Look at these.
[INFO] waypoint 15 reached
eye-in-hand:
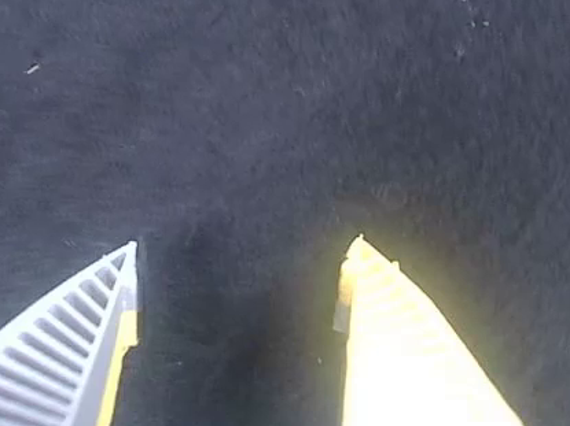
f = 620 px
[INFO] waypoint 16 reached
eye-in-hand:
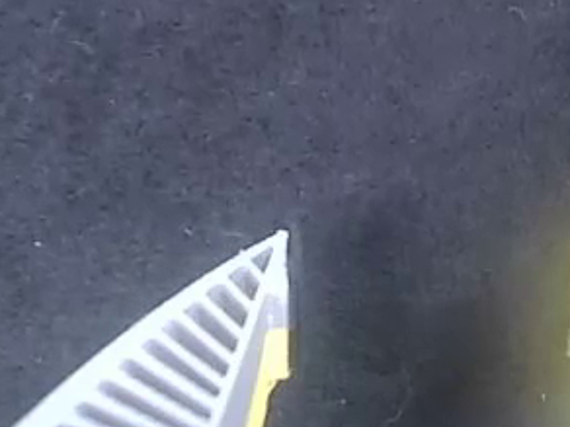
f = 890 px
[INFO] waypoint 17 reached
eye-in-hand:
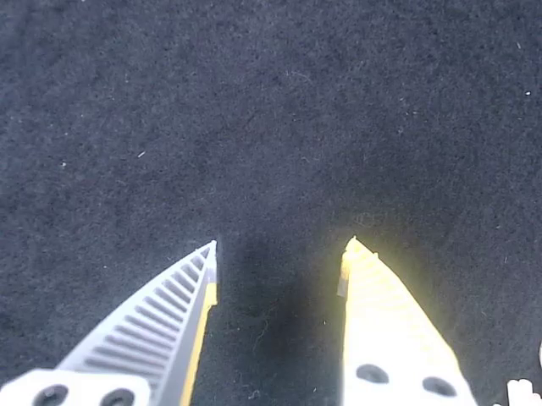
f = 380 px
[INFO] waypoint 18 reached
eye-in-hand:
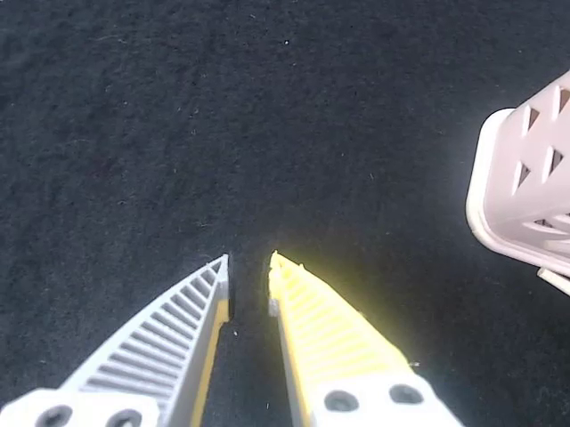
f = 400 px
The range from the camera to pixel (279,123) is 185 millimeters.
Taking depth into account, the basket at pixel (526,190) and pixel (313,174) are 84 millimeters apart.
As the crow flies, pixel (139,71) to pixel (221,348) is 124 millimeters.
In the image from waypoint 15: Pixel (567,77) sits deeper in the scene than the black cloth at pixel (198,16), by 28 millimeters.
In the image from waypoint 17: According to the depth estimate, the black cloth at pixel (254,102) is 143 millimeters from the camera.
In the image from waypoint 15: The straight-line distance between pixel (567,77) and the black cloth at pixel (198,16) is 97 millimeters.
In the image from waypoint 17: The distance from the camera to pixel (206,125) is 141 millimeters.
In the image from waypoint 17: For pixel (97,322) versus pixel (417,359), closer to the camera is pixel (417,359).
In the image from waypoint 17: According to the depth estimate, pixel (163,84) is 137 millimeters from the camera.
